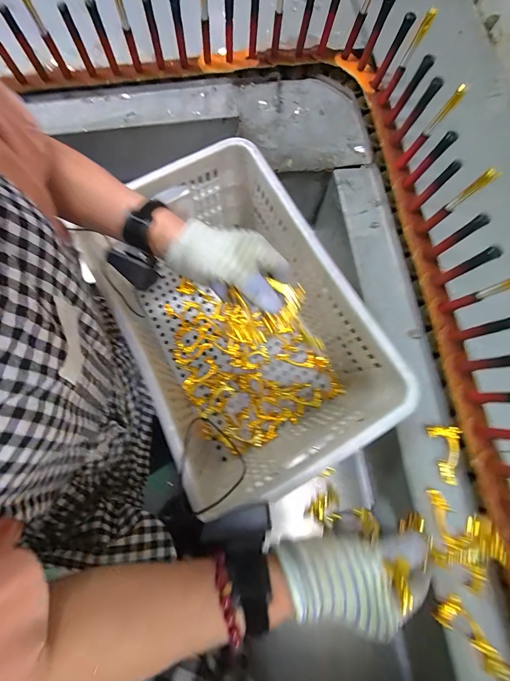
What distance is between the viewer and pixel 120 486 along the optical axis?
501 millimetres

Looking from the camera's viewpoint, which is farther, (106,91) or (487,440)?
(106,91)

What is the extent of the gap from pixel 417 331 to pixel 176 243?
49.0cm

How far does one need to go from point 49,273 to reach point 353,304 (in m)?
0.41

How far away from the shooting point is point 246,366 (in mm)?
729

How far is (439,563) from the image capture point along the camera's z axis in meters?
0.56

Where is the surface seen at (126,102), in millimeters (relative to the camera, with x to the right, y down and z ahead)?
(-289, -538, 638)

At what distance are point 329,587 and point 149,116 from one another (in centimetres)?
84.6

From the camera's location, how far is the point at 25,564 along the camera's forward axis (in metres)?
0.20

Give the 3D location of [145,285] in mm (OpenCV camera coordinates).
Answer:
(-131, -68, 365)

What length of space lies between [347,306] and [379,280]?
5.90 inches

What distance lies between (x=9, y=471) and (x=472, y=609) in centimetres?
66.9

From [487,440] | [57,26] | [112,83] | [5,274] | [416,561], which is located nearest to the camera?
[5,274]

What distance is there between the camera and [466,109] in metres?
0.76

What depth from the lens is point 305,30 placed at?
2.052 feet

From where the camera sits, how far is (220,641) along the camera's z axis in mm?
295

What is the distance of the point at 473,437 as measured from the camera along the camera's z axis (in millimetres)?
573

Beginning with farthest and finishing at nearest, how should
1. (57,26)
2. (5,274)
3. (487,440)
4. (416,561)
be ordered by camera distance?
(57,26) → (487,440) → (416,561) → (5,274)

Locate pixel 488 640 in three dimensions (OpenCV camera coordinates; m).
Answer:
(0.336, 0.428, 0.564)

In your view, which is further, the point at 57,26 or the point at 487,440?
the point at 57,26

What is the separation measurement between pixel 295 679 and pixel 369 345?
66.3 centimetres

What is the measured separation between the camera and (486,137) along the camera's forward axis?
2.480 ft

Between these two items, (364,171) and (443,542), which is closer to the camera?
(443,542)
